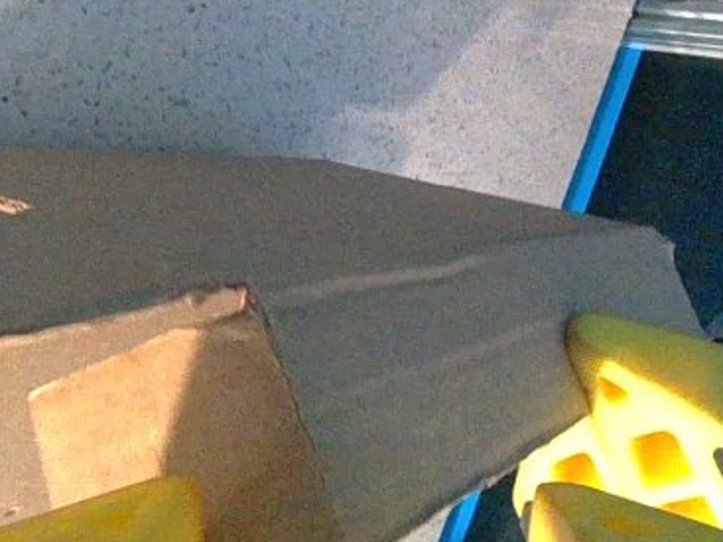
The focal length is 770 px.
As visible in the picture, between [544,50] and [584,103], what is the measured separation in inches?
3.70

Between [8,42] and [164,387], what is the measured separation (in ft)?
0.674

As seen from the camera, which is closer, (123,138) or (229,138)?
(123,138)

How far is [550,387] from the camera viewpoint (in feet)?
0.489

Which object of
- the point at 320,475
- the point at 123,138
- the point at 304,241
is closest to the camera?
the point at 320,475

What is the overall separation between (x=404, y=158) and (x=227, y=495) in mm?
373

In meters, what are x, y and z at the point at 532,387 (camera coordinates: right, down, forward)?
(0.032, 0.021, 0.143)

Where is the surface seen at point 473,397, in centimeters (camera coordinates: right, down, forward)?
(1.8, 2.1, 12.6)

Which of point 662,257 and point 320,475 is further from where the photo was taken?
point 662,257

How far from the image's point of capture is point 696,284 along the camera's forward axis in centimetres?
63.6

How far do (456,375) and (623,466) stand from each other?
52mm

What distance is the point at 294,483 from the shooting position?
0.094 metres

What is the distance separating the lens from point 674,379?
0.503ft

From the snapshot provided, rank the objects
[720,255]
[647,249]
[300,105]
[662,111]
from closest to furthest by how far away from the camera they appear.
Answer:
[647,249]
[300,105]
[720,255]
[662,111]

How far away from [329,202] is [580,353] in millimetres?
74

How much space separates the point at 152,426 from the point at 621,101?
2.206 ft

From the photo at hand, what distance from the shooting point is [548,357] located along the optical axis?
15.3 centimetres

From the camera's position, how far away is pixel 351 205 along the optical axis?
0.193 m

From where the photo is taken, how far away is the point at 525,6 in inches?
20.07

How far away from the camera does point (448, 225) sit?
180mm

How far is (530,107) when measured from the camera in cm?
55.4

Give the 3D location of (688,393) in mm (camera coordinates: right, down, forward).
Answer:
(64, 24, 150)
